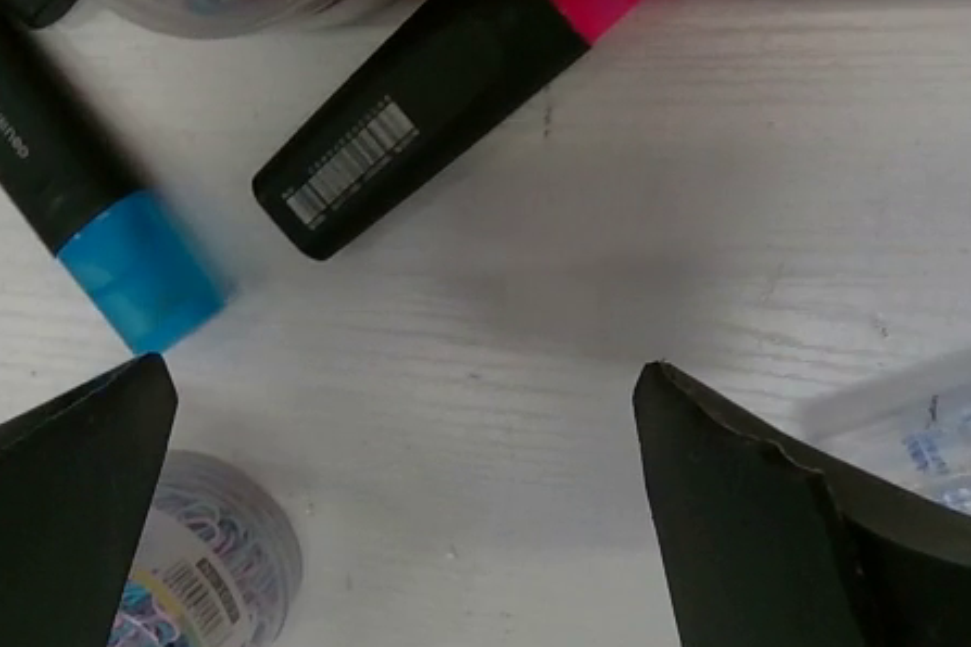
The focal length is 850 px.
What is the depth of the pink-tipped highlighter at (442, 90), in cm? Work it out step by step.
True size ≈ 2.6 cm
Opposite edges: (396, 34), (481, 138)
Apparent size = √((481 − 396)² + (138 − 34)²) = 134 px
Distance = focal length × true size / apparent size = 850 × 2.6 / 134 = 16.5 cm
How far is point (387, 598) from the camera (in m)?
0.22
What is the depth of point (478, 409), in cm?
19.6
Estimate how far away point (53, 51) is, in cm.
19.0
